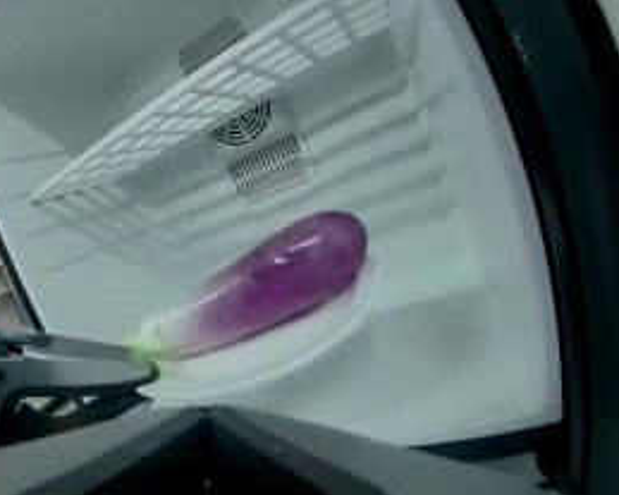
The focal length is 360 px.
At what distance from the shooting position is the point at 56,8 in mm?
234

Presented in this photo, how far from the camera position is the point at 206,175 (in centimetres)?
41.8

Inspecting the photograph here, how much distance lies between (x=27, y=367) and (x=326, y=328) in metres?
0.17

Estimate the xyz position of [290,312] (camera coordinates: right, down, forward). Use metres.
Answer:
(-0.010, 0.037, 0.207)

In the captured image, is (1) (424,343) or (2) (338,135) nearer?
(1) (424,343)

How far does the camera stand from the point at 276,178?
40.2cm

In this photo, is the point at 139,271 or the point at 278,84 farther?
the point at 139,271

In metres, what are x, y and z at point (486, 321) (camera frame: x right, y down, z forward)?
(0.137, 0.056, 0.275)

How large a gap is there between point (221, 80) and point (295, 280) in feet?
0.49

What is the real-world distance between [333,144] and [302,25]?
0.18 m

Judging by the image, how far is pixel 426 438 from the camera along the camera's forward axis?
0.21 m

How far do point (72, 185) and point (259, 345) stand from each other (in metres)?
0.26

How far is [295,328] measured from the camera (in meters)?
0.21

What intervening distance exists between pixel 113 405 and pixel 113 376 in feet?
0.08

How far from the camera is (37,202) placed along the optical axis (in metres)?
0.29

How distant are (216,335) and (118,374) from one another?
6.2 cm

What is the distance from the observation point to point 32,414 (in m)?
0.17

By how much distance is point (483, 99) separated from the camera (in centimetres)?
14.5

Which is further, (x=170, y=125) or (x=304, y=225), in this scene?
(x=170, y=125)

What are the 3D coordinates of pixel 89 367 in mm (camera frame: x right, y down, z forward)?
(-121, 70, 173)

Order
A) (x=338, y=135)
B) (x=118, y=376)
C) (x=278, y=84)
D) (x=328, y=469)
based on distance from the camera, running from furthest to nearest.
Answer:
(x=338, y=135) → (x=278, y=84) → (x=118, y=376) → (x=328, y=469)

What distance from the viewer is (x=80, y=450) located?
2.59 inches

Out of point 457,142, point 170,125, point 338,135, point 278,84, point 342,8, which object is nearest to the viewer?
point 342,8
